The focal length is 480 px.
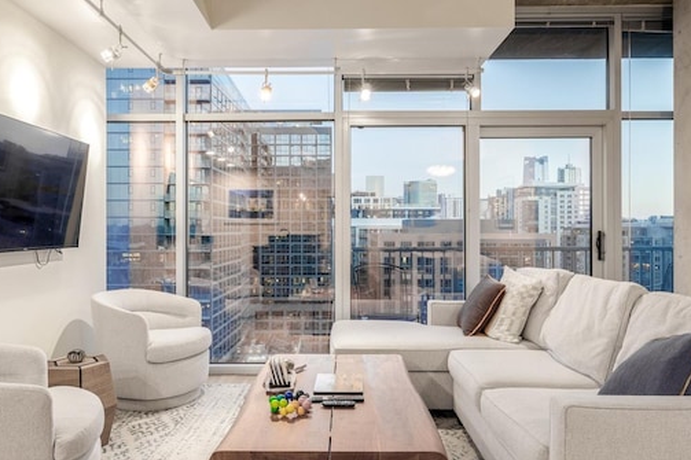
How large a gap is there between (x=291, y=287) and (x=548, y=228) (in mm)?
2313

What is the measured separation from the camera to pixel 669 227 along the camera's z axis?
13.5 ft

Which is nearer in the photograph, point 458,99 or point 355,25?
point 355,25

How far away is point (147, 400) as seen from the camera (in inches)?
123

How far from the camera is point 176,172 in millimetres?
4136

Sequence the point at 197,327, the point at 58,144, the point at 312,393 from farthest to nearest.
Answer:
the point at 197,327
the point at 58,144
the point at 312,393

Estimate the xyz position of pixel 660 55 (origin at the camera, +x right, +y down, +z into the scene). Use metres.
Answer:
(2.68, -1.49, 4.13)

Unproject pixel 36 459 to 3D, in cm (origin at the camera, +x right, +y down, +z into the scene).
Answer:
(-111, 82, 167)

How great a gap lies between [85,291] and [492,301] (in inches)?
121

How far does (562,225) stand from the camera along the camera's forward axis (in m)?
4.21

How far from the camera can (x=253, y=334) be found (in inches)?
167

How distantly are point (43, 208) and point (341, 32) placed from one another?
7.44ft

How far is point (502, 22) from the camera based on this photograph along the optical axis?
3174mm

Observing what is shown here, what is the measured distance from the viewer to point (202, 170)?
13.8 ft

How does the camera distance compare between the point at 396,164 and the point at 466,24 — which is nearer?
the point at 466,24

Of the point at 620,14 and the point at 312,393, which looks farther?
the point at 620,14

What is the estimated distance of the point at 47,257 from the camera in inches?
124

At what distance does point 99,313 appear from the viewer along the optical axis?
10.2 ft

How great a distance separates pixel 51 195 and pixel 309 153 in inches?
80.0

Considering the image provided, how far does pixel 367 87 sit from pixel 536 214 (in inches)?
72.4

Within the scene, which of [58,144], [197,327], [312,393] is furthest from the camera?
[197,327]

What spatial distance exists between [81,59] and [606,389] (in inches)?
156

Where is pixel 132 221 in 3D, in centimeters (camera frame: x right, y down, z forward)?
(-189, -7, 415)
